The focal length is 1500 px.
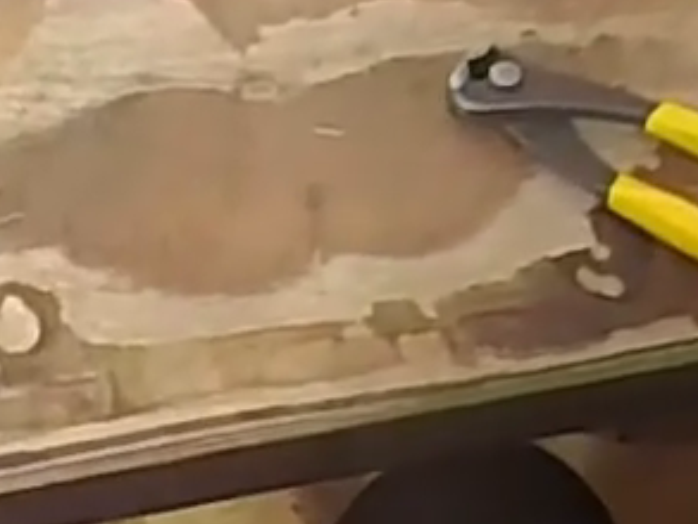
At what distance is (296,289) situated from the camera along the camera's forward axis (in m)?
0.426

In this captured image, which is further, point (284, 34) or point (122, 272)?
point (284, 34)

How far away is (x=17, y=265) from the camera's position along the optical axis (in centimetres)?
42.6

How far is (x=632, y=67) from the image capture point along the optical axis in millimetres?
467

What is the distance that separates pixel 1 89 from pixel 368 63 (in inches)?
4.44

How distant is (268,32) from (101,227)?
3.39 inches

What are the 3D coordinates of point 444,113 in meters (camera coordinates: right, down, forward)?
(0.029, -0.045, 0.453)

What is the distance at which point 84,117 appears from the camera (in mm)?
455

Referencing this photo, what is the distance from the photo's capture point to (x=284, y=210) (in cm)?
44.3

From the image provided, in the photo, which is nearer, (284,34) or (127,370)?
(127,370)

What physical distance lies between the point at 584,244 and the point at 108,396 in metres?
0.142

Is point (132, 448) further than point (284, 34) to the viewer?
No

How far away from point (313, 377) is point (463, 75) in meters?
0.106

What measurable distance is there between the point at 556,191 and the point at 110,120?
0.447 feet

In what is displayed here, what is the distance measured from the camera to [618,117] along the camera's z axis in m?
0.448

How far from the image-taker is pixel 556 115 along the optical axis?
45.1 centimetres

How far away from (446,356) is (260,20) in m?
0.132

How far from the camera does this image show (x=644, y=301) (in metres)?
0.424

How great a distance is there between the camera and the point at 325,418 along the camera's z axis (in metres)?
0.411

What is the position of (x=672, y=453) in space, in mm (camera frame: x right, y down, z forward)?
(237, 140, 1092)

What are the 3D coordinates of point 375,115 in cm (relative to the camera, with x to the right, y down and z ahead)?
(0.8, -4.5, 45.7)
